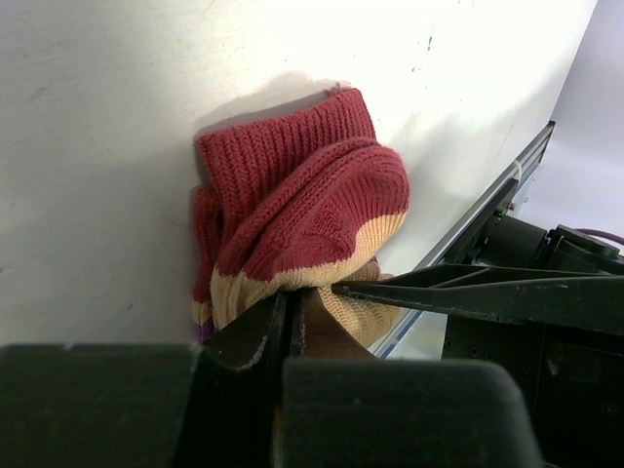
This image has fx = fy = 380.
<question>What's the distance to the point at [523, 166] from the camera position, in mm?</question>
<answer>528 millimeters</answer>
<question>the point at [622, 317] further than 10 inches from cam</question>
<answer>No</answer>
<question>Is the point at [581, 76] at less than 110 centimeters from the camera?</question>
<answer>Yes</answer>
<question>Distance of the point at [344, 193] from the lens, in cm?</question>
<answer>12.3 centimeters</answer>
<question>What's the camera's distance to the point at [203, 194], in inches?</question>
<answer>4.3 inches</answer>
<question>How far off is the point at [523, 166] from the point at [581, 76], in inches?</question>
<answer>6.5 inches</answer>
